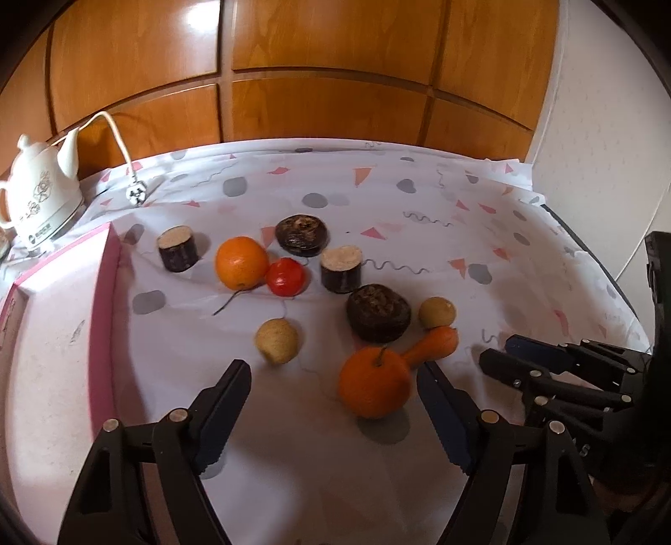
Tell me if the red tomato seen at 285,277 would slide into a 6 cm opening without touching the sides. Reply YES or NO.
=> YES
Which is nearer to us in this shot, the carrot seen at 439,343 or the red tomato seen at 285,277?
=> The carrot
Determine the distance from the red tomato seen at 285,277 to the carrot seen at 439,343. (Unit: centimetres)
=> Roughly 11.4 cm
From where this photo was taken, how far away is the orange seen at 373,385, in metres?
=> Roughly 0.116 m
